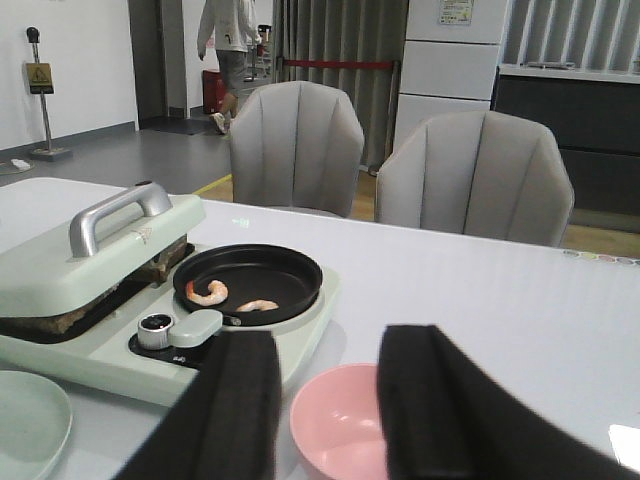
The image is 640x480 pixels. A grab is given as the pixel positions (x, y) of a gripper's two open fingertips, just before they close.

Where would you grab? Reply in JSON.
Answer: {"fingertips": [[162, 340], [233, 363]]}

